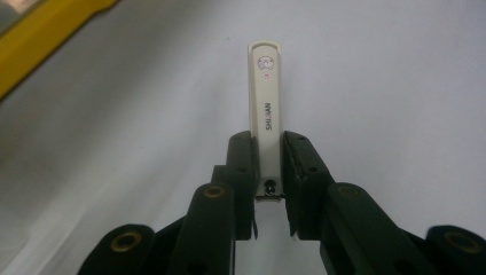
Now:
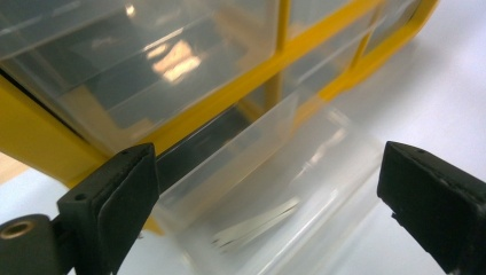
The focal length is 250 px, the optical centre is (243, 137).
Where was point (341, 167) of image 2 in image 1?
[91, 154]
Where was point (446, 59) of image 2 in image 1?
out of view
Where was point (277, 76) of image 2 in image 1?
out of view
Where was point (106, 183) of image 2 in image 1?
on the gripper
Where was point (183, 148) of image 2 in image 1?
out of view
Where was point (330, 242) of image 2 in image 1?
out of view
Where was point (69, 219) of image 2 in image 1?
on the gripper
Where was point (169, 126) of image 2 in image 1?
out of view
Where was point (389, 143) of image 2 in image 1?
on the gripper
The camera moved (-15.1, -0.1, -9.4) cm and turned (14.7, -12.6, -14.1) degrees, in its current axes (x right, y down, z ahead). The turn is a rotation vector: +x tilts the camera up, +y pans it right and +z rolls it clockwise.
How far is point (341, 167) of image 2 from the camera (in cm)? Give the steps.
In image 1: (91, 154)
Lens distortion: small
With the camera's turn undone = (91, 154) rotated by (-14.7, 12.6, 14.1) degrees = (148, 186)
Shift in x = 148 - 341 = -193 px
Pixels from centre = 148 - 243 = -95 px
Depth = (focal length * move right - pixels from centre * move ahead) / shift = (250 * (-15.1) - (-95) * (-9.4)) / (-193) = (-3775 - 893) / (-193) = -4668 / (-193) = 24.2 cm
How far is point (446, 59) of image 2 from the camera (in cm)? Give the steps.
In image 1: out of view, so can't triangulate
Depth by eye: about 30.7 cm
